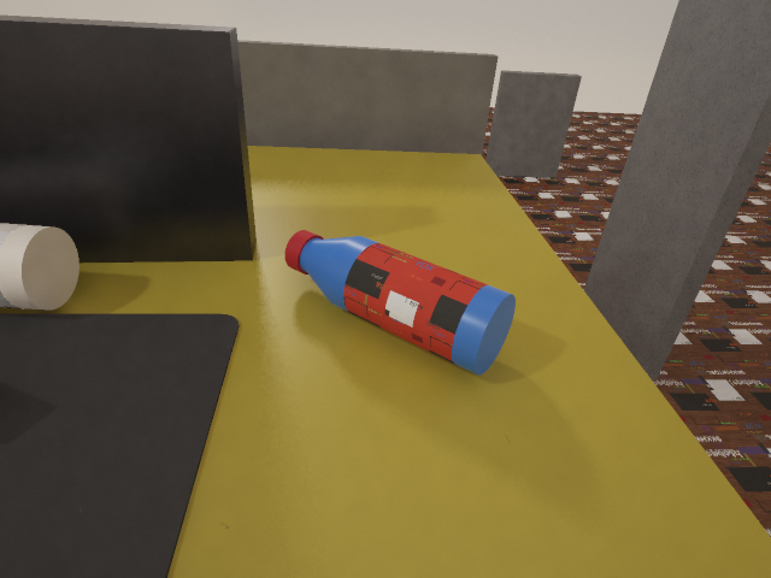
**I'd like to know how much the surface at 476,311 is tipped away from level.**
roughly 35 deg

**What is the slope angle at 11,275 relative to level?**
roughly 69 deg

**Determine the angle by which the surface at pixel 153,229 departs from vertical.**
roughly 0 deg

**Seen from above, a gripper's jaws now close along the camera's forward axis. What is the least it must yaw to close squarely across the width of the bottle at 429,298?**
roughly 36 deg

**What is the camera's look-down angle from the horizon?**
roughly 32 deg

